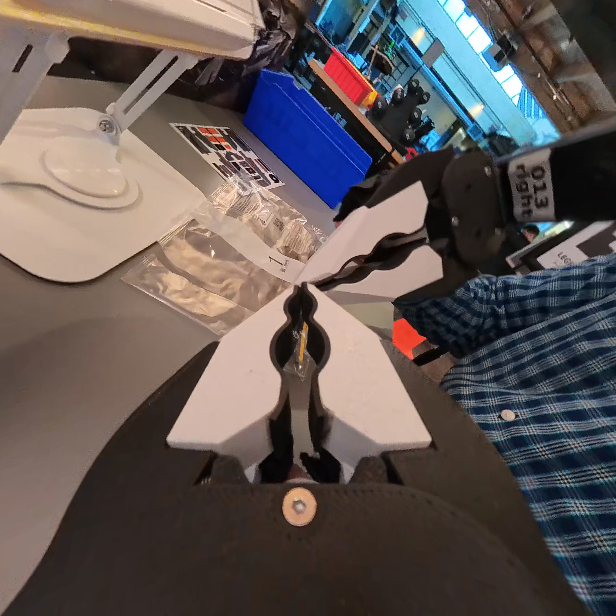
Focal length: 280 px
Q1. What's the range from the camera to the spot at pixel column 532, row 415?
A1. About 24.3 cm from the camera.

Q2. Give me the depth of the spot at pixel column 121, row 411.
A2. Estimated at 18.2 cm.

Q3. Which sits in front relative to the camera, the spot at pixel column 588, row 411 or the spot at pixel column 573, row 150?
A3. The nearer one is the spot at pixel column 573, row 150.

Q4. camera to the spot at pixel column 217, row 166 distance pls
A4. 43.6 cm, roughly.

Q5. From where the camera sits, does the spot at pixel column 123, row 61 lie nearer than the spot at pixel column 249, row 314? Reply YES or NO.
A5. NO

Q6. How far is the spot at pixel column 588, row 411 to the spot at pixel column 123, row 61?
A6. Straight line: 65.2 cm.

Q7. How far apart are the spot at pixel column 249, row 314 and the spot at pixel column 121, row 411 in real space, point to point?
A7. It's about 15.1 cm.

